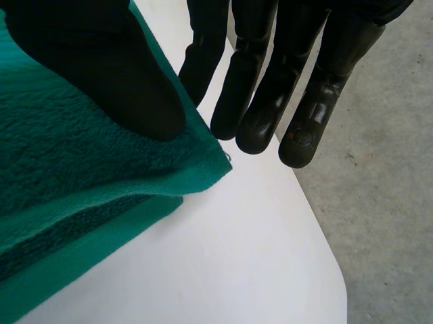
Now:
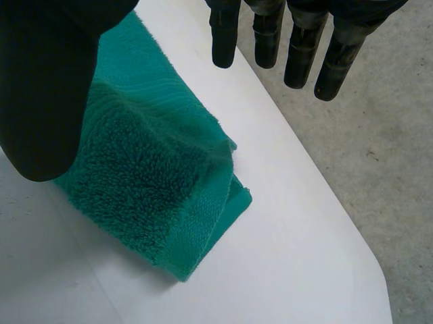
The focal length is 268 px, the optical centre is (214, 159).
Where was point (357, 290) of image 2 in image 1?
[310, 311]
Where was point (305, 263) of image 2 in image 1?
[246, 281]
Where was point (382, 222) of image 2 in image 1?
[352, 233]
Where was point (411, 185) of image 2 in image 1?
[387, 196]
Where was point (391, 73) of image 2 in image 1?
[383, 69]
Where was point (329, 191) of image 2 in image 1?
[300, 193]
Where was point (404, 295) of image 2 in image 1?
[364, 312]
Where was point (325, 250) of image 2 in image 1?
[278, 263]
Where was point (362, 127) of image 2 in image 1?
[345, 126]
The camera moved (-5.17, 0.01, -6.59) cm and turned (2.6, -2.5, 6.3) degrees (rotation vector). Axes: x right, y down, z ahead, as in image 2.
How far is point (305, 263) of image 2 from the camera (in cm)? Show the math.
Same point in image 1: (246, 281)
Lens distortion: small
Without the rotation = (246, 281) rotated by (-2.6, 2.5, -6.3) degrees = (273, 292)
Parallax in x = 273 - 305 = -32 px
Pixels from centre = 273 - 214 = 59 px
Depth = (focal length · move right - pixels from centre · move ahead) / parallax = (268 · (-5.17) - 59 · (-6.59)) / (-32) = (-1385.56 - (-388.81)) / (-32) = -996.75 / (-32) = 31.1 cm
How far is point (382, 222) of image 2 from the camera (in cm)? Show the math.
Same point in image 1: (352, 233)
Lens distortion: small
Without the rotation = (352, 233) rotated by (-2.6, 2.5, -6.3) degrees = (377, 231)
Parallax in y = 231 - 222 = 9 px, too small to triangulate
Depth ≈ 56.4 cm
